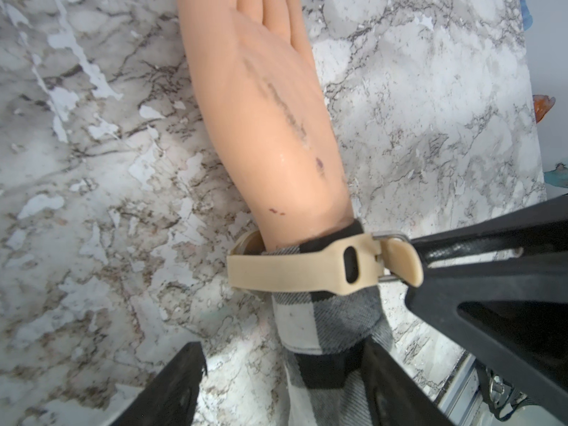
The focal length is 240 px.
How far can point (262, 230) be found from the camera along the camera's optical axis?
99mm

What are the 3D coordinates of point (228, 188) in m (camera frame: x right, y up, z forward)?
(-0.029, 0.012, 0.126)

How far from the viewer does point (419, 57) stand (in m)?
0.222

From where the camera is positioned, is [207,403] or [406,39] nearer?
[207,403]

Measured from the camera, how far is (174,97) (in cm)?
11.3

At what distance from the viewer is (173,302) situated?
0.362 ft

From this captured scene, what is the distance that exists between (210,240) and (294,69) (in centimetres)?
8.3

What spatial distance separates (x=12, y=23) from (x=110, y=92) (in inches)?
1.30

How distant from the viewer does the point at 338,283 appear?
3.25 inches

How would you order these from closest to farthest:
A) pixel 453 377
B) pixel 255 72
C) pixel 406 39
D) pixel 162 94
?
pixel 255 72 < pixel 162 94 < pixel 406 39 < pixel 453 377

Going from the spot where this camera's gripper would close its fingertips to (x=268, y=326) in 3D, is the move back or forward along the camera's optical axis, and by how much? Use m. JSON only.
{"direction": "forward", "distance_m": 0.042}

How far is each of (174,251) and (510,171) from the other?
0.433 meters

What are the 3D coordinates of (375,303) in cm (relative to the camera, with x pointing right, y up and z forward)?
(3.7, -3.5, 9.8)

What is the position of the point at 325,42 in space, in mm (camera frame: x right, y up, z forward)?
(28, 108, 163)

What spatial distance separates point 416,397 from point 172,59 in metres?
0.153

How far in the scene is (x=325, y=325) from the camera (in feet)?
0.299

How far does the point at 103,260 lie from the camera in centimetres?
9.7

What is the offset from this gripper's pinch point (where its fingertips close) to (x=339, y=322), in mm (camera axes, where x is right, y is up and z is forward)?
(23, 13, -3)

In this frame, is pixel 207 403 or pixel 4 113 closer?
pixel 4 113

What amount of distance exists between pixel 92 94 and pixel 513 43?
1.687 ft

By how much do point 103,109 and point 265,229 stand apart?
8.2cm

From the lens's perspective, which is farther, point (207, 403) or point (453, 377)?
point (453, 377)

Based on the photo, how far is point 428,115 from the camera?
0.228 meters

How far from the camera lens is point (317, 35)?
16.0 cm

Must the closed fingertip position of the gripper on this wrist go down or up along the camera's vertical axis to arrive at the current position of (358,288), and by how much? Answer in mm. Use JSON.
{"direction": "up", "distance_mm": 27}

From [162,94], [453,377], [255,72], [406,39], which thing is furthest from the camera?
[453,377]

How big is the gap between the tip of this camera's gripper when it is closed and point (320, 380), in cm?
1.9
